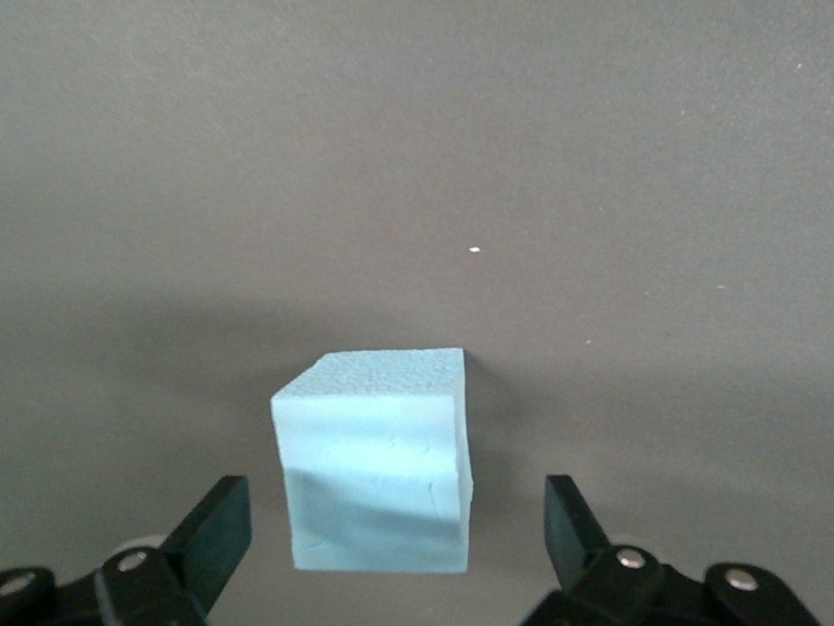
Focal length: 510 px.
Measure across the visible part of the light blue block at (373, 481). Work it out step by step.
Real span ~ 8.1 cm
Edge pixels: (369, 351), (376, 570)
Apparent span = sqrt((376 - 369)**2 + (570 - 351)**2) = 219 px
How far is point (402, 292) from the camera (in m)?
0.209
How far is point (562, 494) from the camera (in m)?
0.135
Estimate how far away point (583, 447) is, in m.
0.213
